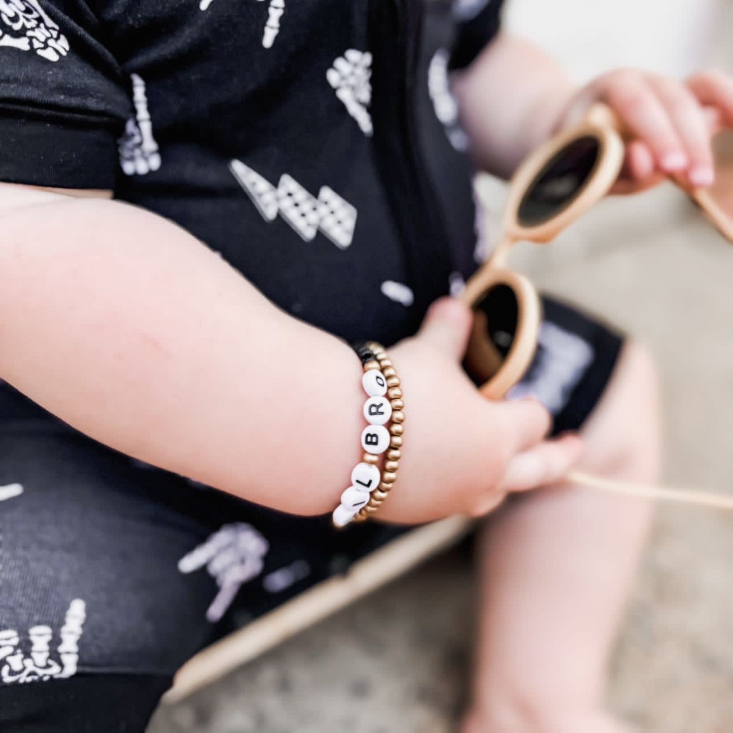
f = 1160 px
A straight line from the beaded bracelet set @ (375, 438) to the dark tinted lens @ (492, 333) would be 0.055 m long.
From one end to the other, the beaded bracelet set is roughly 0.044 m.
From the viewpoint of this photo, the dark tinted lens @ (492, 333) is 0.323 m away.
